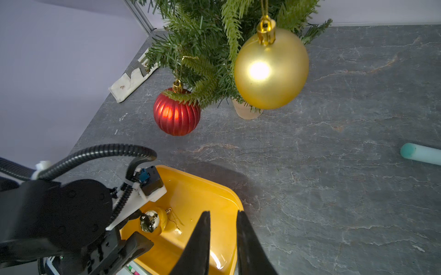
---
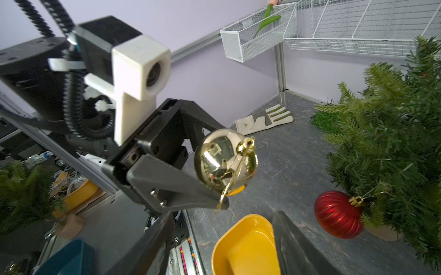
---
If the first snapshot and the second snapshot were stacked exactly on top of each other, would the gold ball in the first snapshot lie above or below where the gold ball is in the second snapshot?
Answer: Above.
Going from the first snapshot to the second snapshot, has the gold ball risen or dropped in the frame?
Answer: Dropped.
